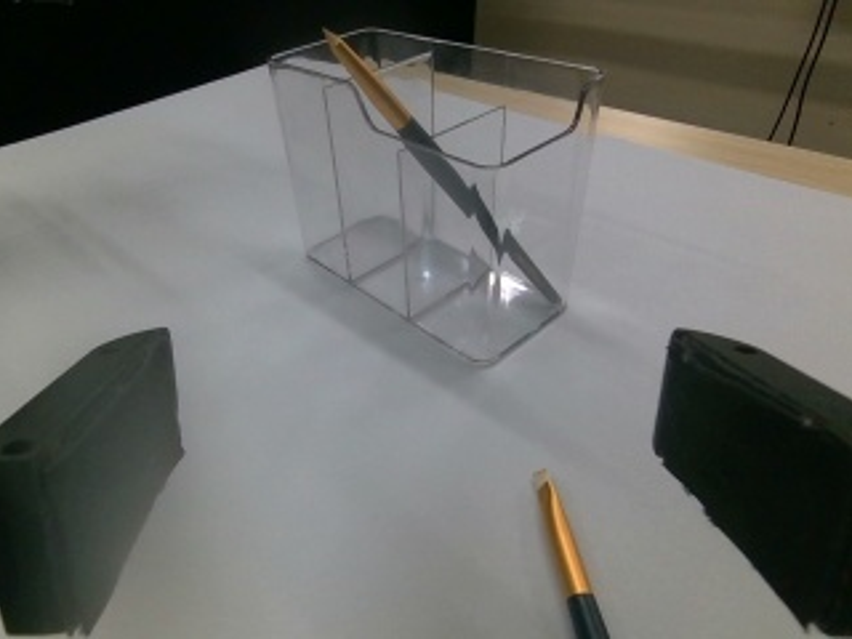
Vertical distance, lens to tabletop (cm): 16.2
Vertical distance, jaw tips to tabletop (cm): 8.7
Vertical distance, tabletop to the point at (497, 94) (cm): 8.4
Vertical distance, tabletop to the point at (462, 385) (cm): 0.0
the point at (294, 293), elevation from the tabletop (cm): 0.0
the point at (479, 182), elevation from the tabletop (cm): 8.0
